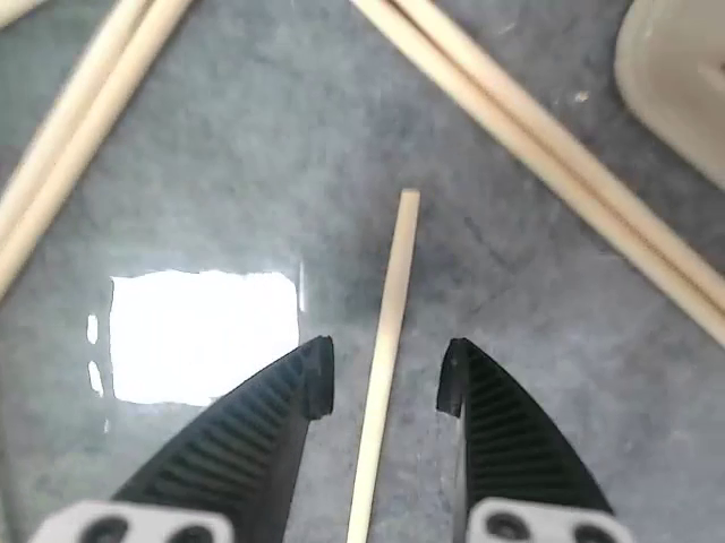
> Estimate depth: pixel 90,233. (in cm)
13.5
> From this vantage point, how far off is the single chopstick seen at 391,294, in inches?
5.3
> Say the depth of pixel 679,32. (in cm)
10.1
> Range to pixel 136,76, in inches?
4.8
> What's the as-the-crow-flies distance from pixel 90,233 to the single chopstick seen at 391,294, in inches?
3.2
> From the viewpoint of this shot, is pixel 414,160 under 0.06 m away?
No
